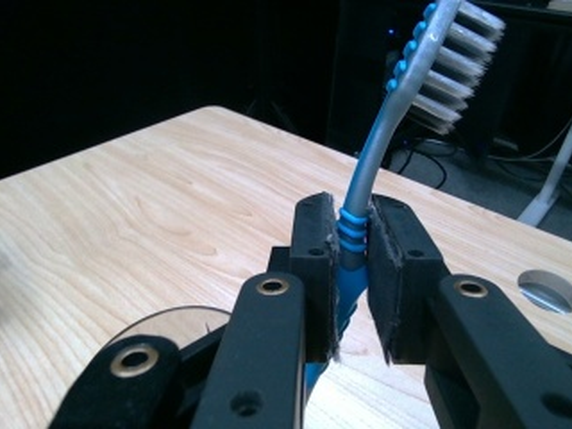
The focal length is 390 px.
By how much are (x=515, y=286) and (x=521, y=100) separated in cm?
182.0

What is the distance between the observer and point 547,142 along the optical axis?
5.567 ft

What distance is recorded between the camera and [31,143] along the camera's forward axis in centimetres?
90.0

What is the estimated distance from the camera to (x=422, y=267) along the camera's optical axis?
75 millimetres

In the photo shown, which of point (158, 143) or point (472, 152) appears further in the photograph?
point (472, 152)

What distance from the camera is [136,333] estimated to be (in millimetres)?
183

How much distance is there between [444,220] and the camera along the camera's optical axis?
40.0cm

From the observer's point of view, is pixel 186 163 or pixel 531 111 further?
pixel 531 111

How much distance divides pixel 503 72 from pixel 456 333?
1.531 meters

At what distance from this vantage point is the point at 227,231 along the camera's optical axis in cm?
39.6

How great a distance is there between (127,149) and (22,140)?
1.640 ft

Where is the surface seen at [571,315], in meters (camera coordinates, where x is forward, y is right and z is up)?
(0.296, 0.233, -0.083)

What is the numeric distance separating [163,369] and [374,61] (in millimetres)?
1547

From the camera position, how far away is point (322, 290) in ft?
0.261

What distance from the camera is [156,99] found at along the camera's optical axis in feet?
3.735

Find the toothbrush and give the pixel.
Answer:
(386, 134)

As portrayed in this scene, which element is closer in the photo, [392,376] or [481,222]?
[392,376]

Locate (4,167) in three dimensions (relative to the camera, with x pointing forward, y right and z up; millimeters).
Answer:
(873, -598, 101)
